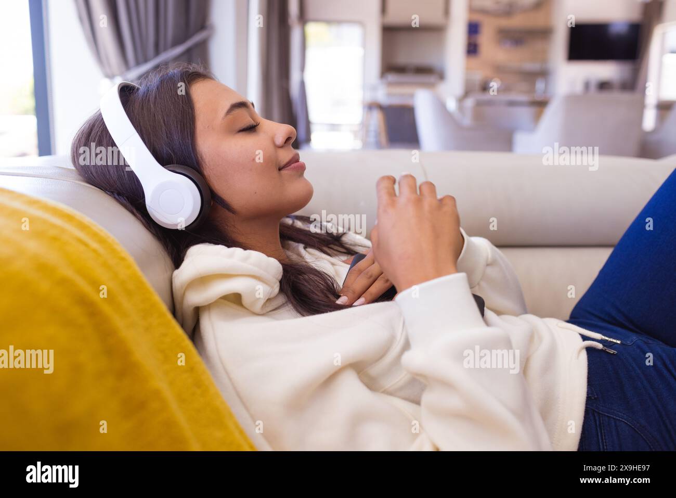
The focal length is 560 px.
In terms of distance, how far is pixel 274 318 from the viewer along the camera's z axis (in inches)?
30.9

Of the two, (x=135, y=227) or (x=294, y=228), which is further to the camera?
(x=294, y=228)

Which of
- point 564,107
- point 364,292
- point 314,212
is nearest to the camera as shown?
point 364,292

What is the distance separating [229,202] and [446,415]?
48cm

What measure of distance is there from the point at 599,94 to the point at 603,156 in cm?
190

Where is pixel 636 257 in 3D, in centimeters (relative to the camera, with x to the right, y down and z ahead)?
(54, 1, 100)

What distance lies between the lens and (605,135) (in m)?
3.41

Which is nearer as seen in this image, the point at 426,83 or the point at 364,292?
the point at 364,292

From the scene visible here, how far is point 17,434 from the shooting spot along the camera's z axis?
0.46 metres

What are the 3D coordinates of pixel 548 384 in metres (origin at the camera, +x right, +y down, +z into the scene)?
(0.30, 0.19, 0.79)

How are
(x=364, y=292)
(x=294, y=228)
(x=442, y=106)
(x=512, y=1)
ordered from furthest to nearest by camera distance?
(x=512, y=1), (x=442, y=106), (x=294, y=228), (x=364, y=292)

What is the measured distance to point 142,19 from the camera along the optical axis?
9.28 feet

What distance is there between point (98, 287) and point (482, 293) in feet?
2.27

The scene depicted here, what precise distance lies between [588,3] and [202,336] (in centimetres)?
1041

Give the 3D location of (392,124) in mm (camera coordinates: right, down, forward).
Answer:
(696, -1591, 7129)

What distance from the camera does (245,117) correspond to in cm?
92

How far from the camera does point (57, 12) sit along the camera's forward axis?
290cm

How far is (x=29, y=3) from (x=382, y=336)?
2876 mm

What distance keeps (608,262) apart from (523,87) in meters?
9.03

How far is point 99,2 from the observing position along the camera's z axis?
2.62 m

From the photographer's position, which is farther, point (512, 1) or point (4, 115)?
point (512, 1)

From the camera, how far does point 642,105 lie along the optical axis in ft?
11.1

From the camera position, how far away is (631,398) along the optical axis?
0.81 meters
